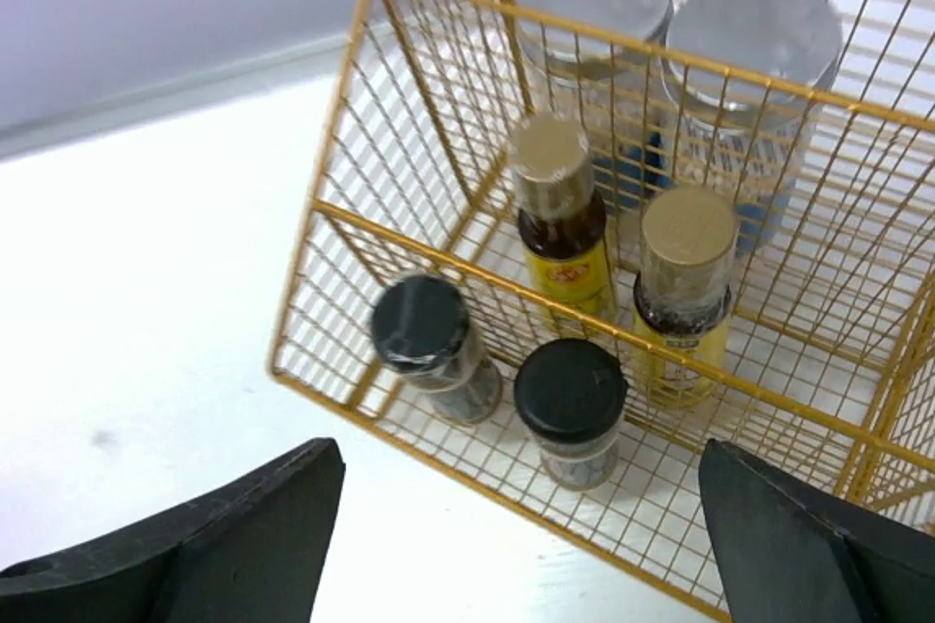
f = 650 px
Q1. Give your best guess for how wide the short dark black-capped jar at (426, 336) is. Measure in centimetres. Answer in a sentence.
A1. The short dark black-capped jar at (426, 336) is roughly 3.5 cm across.

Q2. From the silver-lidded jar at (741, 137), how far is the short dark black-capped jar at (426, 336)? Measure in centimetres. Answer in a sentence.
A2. The short dark black-capped jar at (426, 336) lies at a distance from the silver-lidded jar at (741, 137) of about 13.3 cm.

